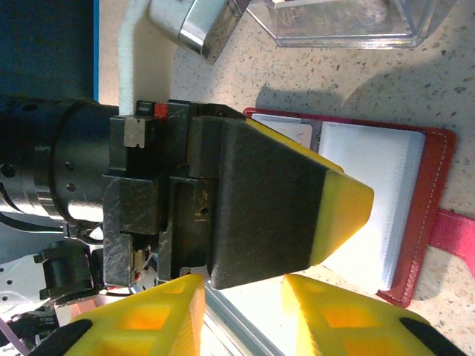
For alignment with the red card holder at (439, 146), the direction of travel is right.
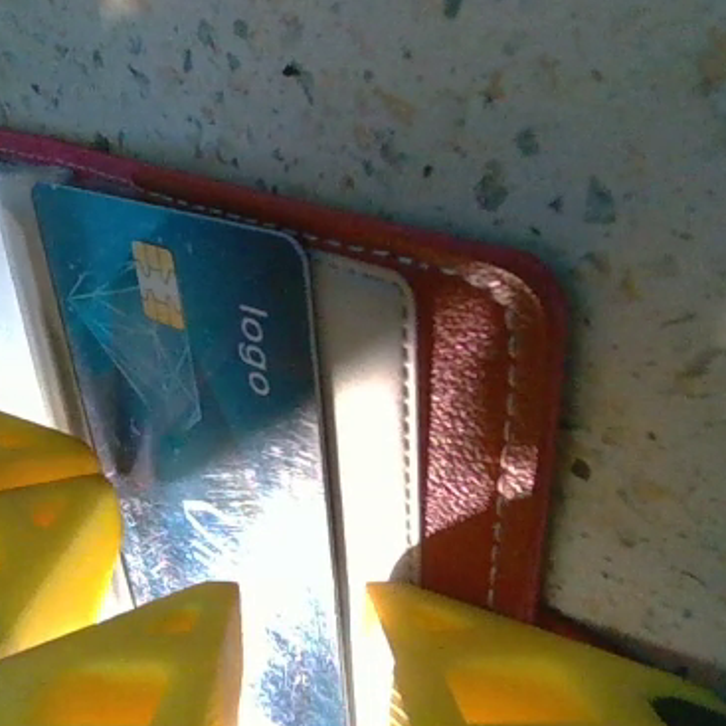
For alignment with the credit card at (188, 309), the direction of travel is left.
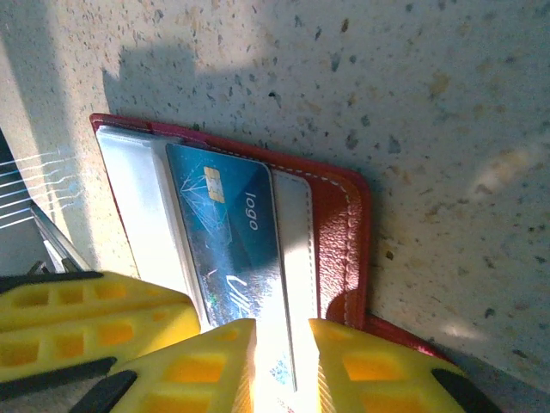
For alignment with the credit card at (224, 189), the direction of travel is left.
